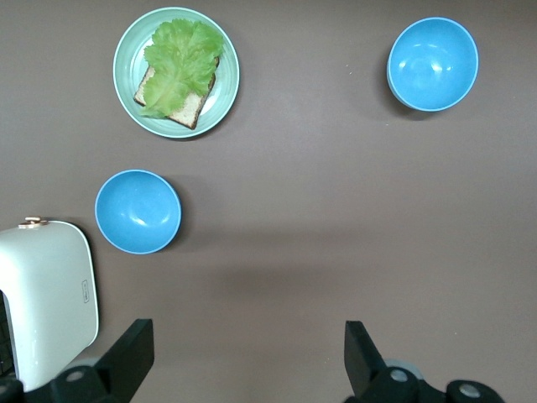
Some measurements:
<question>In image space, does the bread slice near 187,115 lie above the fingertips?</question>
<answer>yes</answer>
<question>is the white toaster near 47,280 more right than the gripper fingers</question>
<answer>no</answer>
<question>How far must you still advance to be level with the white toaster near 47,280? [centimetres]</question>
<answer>28.1 centimetres</answer>
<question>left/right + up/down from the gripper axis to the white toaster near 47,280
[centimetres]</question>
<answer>left 30.3 centimetres, down 6.9 centimetres</answer>
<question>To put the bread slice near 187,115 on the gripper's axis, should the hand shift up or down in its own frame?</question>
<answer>up</answer>
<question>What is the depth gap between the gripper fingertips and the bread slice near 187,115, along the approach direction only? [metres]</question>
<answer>0.372 metres</answer>
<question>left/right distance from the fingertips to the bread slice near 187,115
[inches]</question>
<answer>left 4.9 inches</answer>
